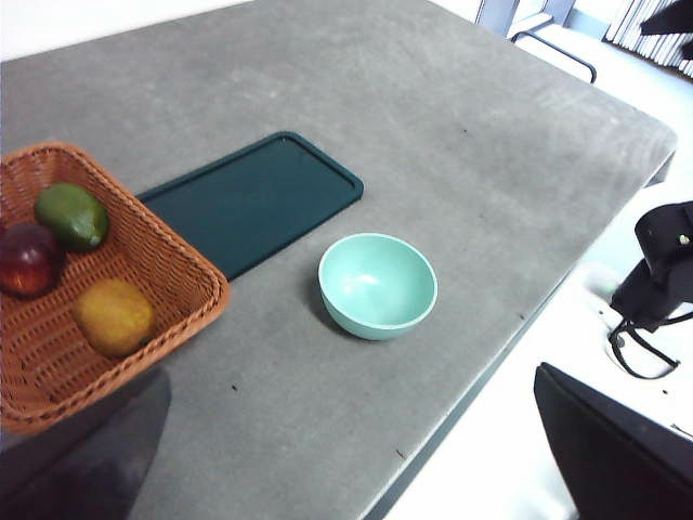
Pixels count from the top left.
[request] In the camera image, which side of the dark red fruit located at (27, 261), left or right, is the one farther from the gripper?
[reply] left
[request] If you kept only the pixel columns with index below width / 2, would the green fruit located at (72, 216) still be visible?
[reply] yes
